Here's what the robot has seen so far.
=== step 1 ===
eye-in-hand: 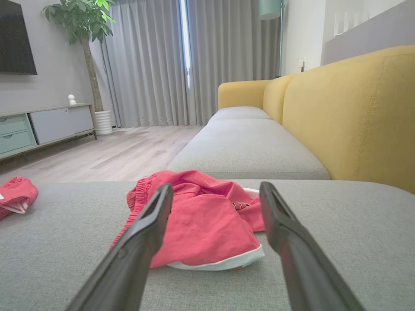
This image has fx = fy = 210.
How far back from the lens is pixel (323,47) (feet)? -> Around 5.4 feet.
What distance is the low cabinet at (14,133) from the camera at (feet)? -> Around 6.4 feet.
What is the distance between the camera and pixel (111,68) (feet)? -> Around 12.7 feet.
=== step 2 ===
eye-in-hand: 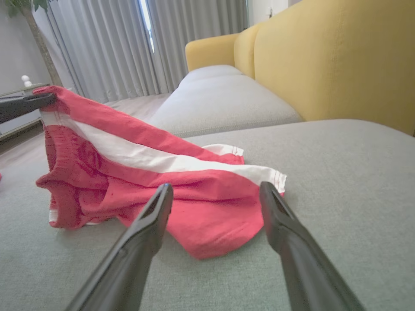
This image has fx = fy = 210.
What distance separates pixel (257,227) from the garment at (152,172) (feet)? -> Around 0.4 feet.
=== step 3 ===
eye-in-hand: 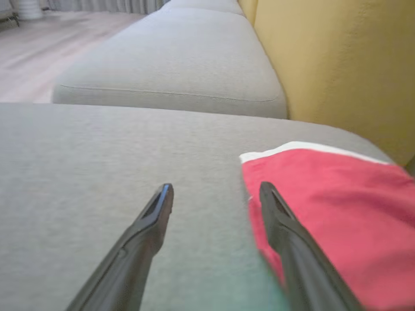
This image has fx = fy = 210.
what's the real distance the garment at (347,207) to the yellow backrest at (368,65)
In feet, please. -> Around 1.1 feet.
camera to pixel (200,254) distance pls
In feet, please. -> Around 0.5 feet.
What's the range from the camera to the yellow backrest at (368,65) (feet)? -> Around 1.2 feet.
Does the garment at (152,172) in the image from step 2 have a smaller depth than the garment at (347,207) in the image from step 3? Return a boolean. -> False
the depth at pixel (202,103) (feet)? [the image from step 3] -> Around 1.6 feet.
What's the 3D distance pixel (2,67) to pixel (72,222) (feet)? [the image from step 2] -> Around 11.0 feet.
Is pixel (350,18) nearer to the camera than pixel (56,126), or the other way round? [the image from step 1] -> Pixel (350,18).
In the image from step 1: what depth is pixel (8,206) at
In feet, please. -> Around 1.2 feet.
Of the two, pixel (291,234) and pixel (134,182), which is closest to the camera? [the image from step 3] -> Pixel (291,234).
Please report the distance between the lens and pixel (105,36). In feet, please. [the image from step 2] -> Around 11.3 feet.
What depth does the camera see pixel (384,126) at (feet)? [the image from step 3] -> Around 1.4 feet.
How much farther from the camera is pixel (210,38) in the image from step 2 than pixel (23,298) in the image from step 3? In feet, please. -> 8.5 feet.
